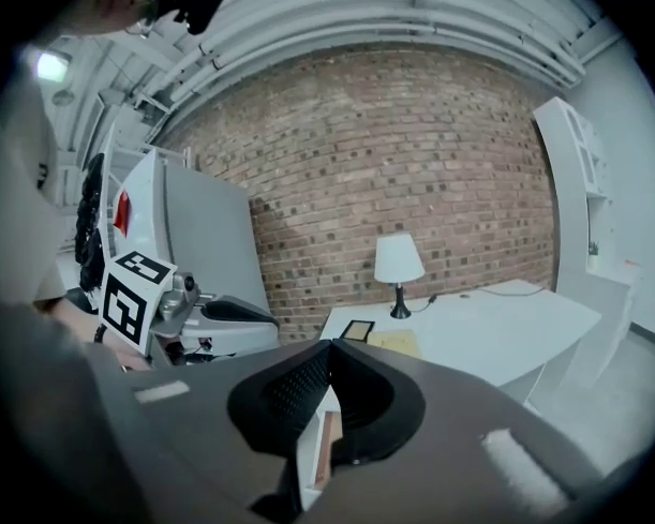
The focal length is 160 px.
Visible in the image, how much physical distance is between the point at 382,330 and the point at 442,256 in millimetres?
522

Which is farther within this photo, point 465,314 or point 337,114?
point 337,114

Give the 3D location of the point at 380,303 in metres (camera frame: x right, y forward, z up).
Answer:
(0.289, 0.852, -0.232)

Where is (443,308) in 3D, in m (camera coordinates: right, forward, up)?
(0.545, 0.650, -0.219)

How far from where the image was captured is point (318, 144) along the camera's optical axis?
30.63 inches

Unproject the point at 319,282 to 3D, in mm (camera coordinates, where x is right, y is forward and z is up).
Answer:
(-43, 911, -116)

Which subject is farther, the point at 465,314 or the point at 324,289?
the point at 324,289

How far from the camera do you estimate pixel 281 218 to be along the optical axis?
0.89 m

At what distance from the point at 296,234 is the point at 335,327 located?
532 mm

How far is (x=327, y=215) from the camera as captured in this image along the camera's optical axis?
84.1 centimetres

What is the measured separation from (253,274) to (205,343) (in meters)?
0.76

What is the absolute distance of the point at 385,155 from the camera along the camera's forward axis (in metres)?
0.73

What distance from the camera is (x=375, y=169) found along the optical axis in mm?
752

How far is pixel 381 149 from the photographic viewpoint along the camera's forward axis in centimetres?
72.5

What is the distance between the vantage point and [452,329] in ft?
1.61

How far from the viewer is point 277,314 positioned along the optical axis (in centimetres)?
100.7

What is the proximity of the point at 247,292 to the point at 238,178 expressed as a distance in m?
0.72

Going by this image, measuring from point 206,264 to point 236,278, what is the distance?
0.18 m

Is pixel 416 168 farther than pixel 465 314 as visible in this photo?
Yes

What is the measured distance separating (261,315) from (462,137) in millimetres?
1216

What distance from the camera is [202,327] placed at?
0.12 m
